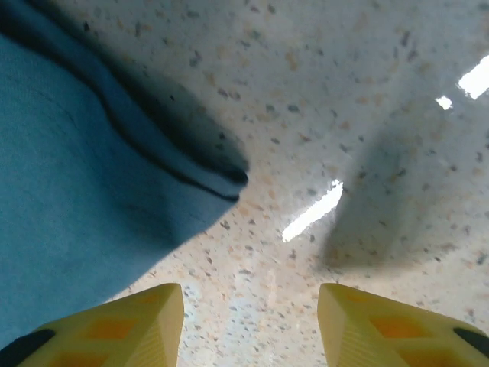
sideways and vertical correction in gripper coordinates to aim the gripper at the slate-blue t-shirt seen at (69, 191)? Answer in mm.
58 mm left, 28 mm up

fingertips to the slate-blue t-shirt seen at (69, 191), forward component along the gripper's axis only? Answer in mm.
approx. 17 mm

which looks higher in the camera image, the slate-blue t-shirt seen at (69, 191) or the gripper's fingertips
the slate-blue t-shirt seen at (69, 191)

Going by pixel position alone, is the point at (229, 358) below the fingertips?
yes

